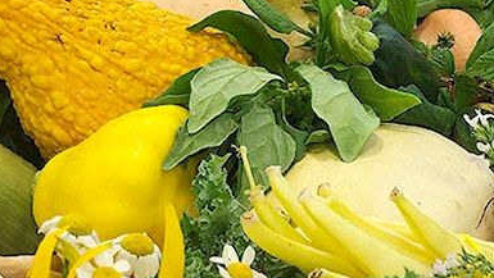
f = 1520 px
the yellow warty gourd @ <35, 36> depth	765 millimetres
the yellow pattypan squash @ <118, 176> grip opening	81 millimetres
